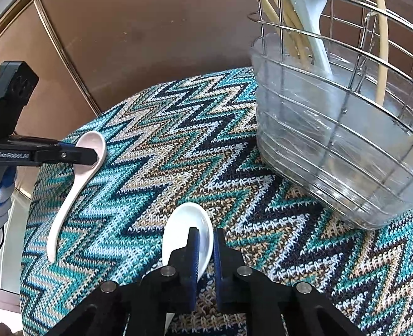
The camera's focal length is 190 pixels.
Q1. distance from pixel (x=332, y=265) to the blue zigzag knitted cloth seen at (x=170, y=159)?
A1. Somewhere around 160 millimetres.

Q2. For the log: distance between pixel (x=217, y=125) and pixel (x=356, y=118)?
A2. 141 millimetres

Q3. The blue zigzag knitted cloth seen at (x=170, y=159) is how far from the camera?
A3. It's about 176 millimetres away.

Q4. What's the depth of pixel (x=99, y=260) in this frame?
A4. Approximately 127 millimetres.

